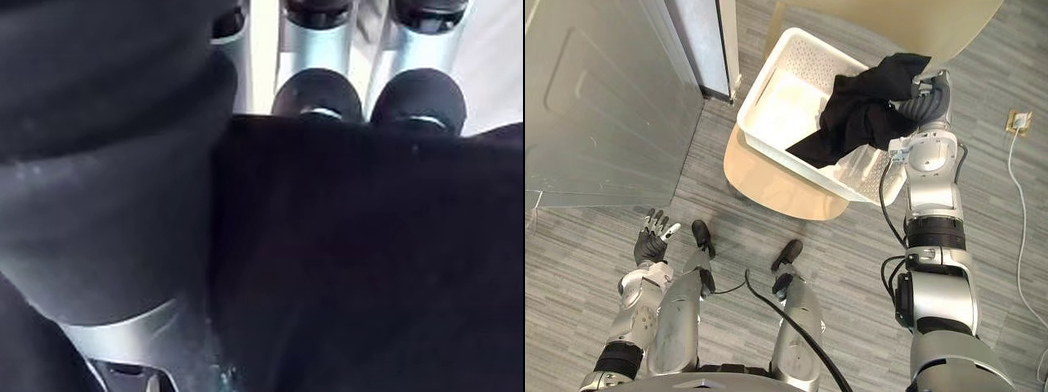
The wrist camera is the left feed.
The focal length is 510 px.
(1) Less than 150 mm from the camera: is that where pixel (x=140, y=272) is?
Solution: yep
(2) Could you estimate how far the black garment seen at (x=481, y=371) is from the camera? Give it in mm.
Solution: 77
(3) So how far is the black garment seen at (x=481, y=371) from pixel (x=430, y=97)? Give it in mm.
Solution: 62
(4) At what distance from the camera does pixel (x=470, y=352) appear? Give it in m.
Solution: 0.079
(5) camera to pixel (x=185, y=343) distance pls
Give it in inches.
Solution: 3.0
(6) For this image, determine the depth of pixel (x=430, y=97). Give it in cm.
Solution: 11.6
